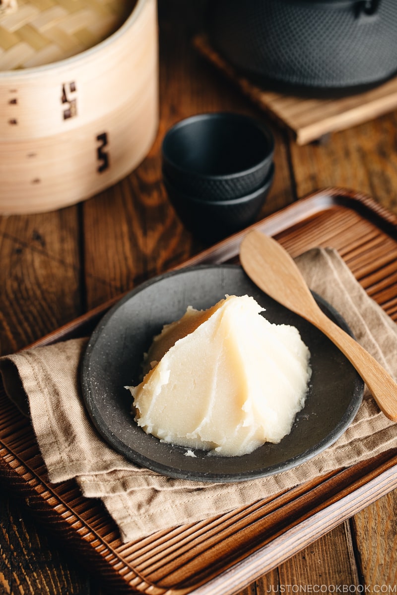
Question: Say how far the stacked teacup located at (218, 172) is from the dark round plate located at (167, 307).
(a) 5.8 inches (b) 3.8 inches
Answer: a

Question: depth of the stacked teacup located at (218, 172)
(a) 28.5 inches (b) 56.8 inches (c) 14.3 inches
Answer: a

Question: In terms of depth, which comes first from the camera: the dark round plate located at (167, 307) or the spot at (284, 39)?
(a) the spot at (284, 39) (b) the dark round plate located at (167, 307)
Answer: b

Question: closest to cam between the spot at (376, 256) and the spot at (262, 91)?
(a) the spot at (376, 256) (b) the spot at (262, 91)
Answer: a

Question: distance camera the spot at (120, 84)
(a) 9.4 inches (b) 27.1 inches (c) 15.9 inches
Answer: b

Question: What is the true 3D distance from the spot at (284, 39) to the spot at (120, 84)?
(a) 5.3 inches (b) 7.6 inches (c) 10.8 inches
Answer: a

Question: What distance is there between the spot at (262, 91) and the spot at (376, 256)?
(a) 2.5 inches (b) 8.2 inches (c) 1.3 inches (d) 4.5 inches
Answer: b

